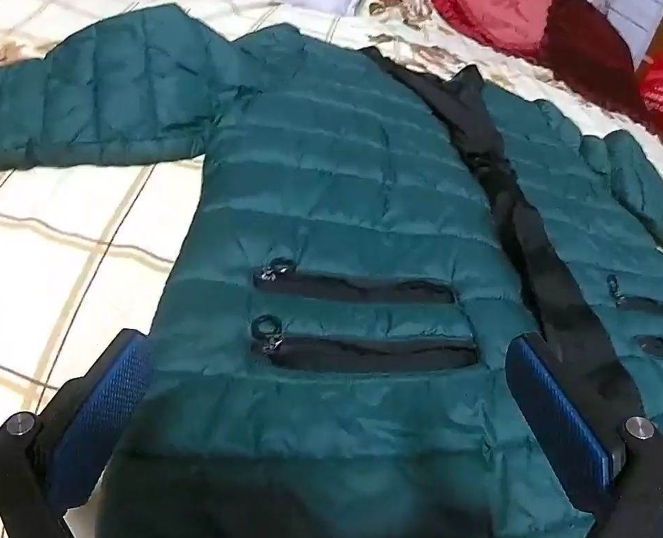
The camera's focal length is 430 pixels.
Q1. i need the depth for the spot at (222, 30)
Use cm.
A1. roughly 49.8 centimeters

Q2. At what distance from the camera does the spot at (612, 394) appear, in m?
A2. roughly 0.211 meters

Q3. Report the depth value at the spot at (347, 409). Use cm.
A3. roughly 17.9 centimeters

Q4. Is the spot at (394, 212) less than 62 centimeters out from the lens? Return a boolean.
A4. true

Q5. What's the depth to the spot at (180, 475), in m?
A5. roughly 0.144 meters

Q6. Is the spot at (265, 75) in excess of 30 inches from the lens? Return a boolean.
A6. false

